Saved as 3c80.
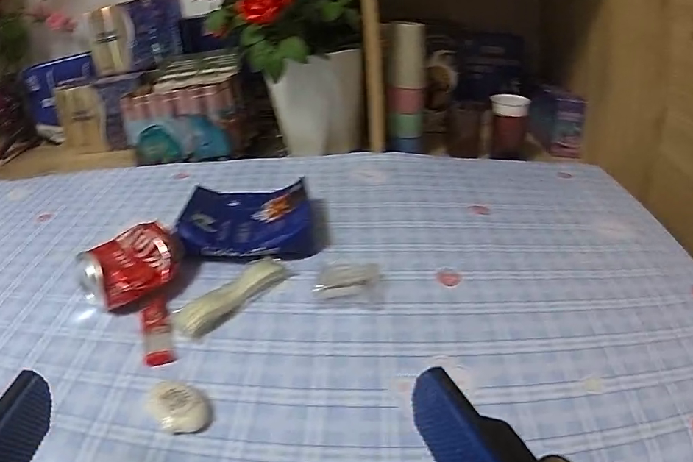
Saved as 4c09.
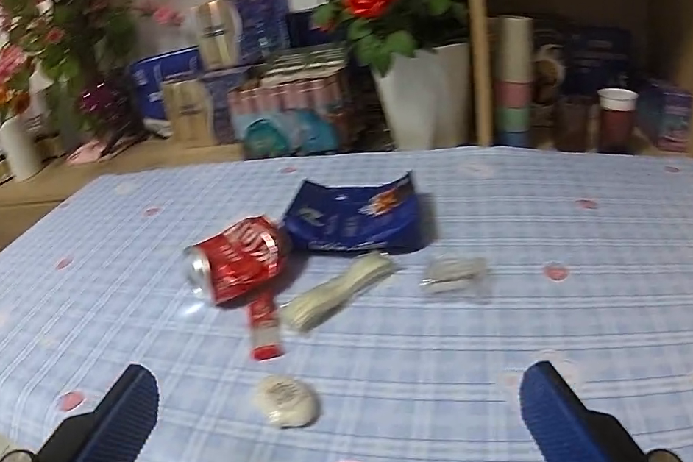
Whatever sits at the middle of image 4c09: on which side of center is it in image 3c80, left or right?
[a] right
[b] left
[b]
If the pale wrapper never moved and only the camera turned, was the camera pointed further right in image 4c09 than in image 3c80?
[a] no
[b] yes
[a]
